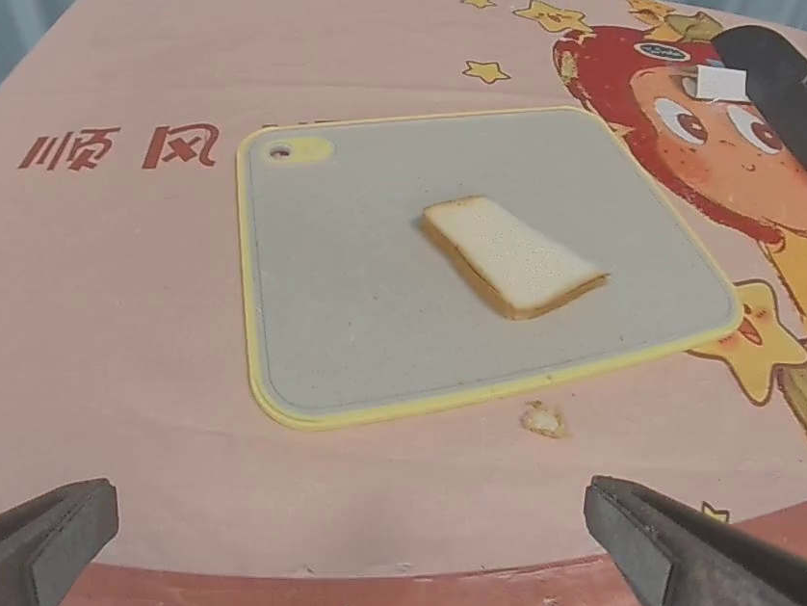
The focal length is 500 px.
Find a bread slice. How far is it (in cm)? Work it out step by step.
Position in the image: (516, 264)
Edges: (424, 211), (567, 301)
Size in the image = sqrt((567 - 424)**2 + (301 - 211)**2) = 169 px
Physical size ~ 8.3 cm
Depth = focal length * physical size / size in the image = 500 * 8.3 / 169 = 24.6 cm
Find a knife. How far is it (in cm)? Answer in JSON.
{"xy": [786, 85], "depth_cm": 32.2}
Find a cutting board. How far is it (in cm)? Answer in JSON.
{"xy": [362, 326], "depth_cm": 22.5}
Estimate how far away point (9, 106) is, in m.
0.367
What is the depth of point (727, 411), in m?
0.190
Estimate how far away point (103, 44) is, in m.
0.432
